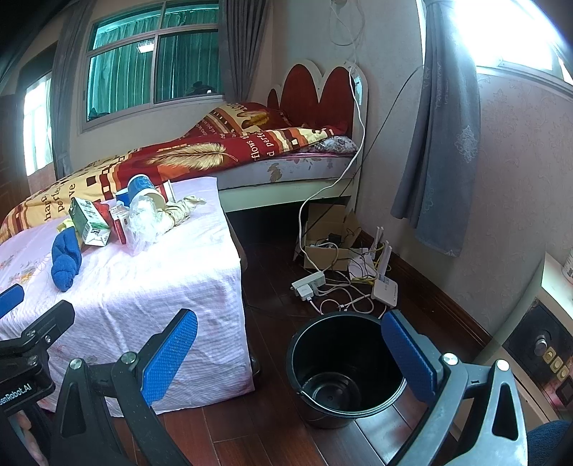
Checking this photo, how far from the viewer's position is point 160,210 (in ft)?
1.13

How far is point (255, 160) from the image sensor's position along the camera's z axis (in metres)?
0.78

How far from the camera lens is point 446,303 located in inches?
27.30

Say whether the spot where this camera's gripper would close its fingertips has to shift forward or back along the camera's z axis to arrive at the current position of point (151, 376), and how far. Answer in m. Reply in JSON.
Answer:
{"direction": "back", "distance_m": 0.070}

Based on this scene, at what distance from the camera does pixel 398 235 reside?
91.6 cm

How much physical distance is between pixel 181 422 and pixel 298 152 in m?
1.03

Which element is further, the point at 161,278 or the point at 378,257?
the point at 378,257

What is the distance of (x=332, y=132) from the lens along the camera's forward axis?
34.88 inches

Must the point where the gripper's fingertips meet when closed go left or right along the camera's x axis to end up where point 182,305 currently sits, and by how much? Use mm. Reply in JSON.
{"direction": "left", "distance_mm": 146}

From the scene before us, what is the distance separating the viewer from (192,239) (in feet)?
1.05

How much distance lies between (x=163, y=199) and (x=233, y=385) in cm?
42.9

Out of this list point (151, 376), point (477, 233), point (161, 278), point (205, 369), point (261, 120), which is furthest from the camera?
point (261, 120)

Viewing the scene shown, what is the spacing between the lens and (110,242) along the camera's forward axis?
1.056 feet

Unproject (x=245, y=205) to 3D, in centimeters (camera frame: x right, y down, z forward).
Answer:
(-18.0, -17.1, 87.5)

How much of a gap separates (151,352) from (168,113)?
89.56 inches

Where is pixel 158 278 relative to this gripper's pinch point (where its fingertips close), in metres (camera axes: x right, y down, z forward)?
(-0.172, 0.004, 0.119)

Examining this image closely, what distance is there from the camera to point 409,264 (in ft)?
2.88

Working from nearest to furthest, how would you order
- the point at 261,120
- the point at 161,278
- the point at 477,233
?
1. the point at 161,278
2. the point at 477,233
3. the point at 261,120

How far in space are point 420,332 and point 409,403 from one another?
28.7 cm

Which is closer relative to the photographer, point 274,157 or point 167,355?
point 167,355

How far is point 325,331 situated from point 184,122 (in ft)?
6.97

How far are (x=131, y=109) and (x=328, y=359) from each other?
8.040ft

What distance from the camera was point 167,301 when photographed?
0.835 feet

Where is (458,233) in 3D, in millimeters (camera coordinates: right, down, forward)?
(480, -38, 488)

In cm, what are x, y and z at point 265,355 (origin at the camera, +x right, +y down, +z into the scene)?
(-7.1, 32.7, 60.9)

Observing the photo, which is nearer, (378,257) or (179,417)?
(179,417)

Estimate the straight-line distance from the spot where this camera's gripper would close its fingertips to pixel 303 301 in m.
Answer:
0.70
